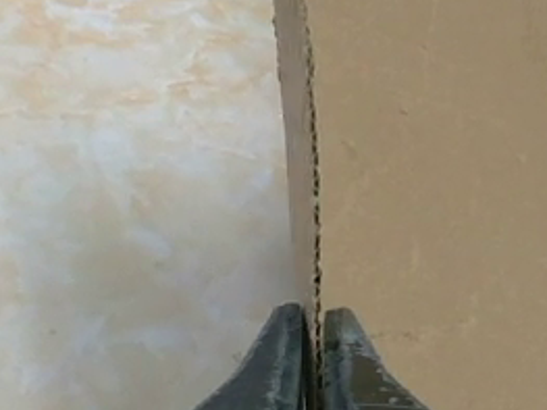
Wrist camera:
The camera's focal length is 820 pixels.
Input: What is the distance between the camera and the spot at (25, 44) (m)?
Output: I'd say 0.48 m.
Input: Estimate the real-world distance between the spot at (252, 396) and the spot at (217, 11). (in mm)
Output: Somewhere around 496 mm.
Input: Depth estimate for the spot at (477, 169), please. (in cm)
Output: I'd estimate 24 cm.
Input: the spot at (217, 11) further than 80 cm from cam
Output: no
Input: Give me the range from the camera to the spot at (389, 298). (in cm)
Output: Looks like 20 cm.
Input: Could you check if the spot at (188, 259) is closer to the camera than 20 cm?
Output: no
